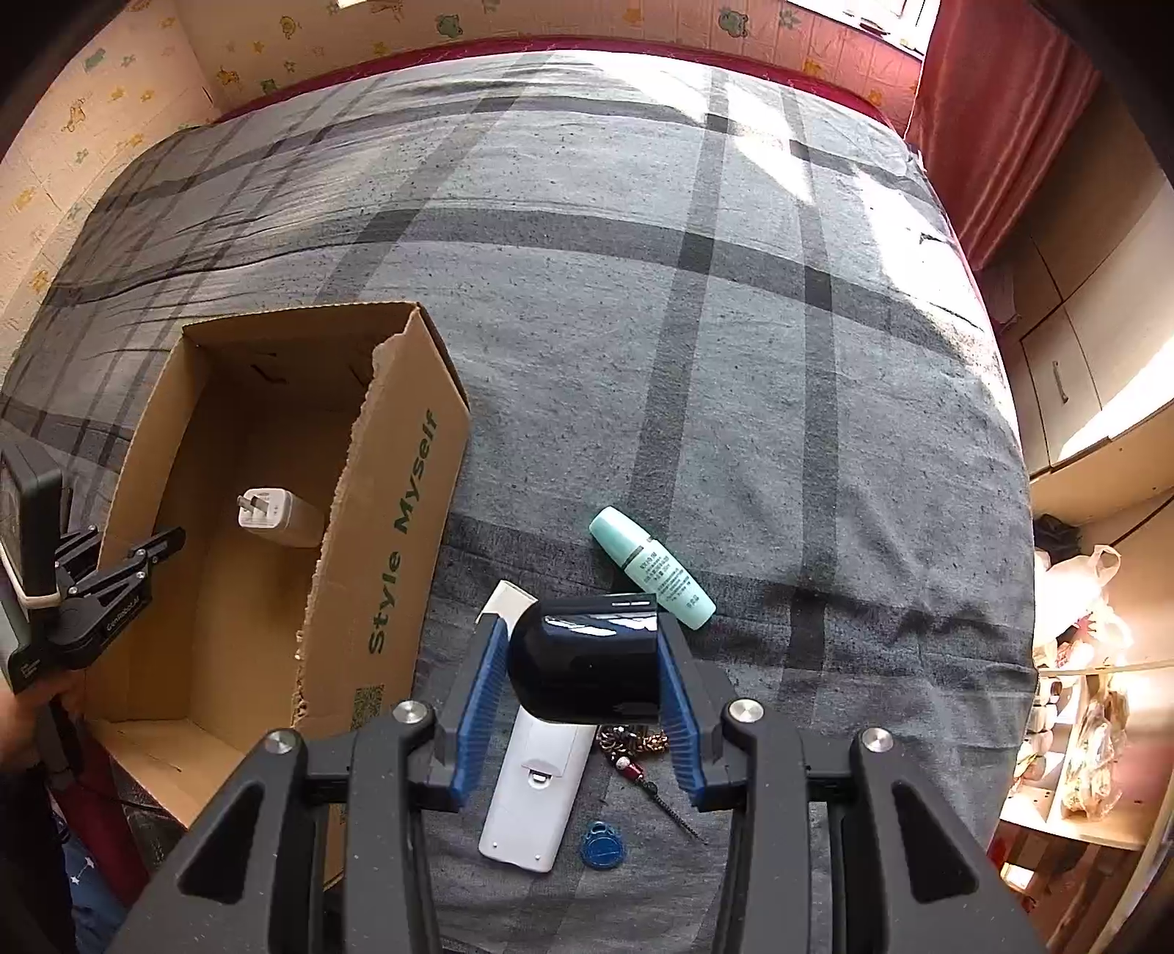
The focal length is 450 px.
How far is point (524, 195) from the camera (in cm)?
37.2
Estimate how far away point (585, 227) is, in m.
0.35
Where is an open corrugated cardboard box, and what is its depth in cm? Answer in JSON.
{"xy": [412, 470], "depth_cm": 21.6}
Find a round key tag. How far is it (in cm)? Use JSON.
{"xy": [600, 845], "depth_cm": 21.4}
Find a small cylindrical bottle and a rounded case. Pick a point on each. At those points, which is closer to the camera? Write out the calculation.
Small cylindrical bottle: pixel (650, 566), depth: about 24.8 cm
Rounded case: pixel (588, 665), depth: about 10.6 cm
Compare the depths: 10.6 < 24.8
Closer: rounded case
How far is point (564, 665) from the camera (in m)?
0.11
